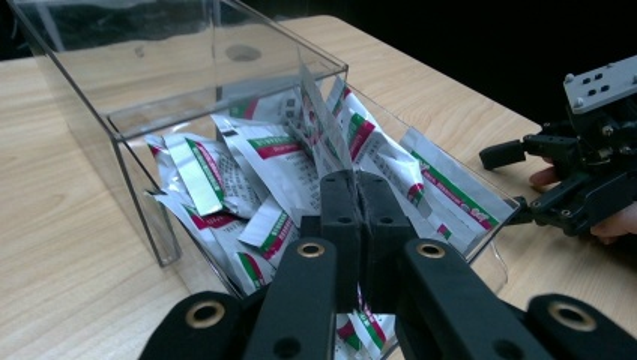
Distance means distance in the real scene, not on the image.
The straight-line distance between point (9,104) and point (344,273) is 15.4 inches.
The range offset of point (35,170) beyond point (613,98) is 1.6 inches.
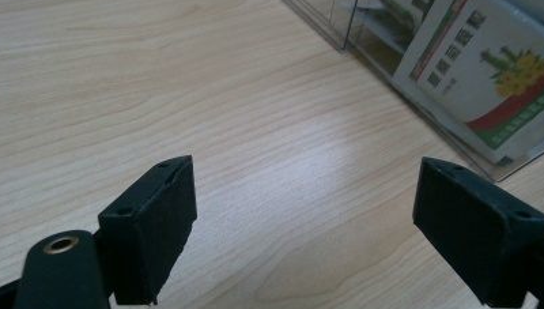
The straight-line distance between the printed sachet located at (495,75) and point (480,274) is 4.4 inches.
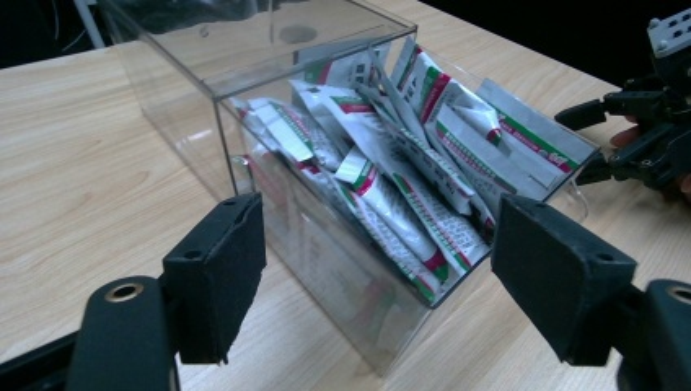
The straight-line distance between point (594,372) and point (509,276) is 6.7 inches.
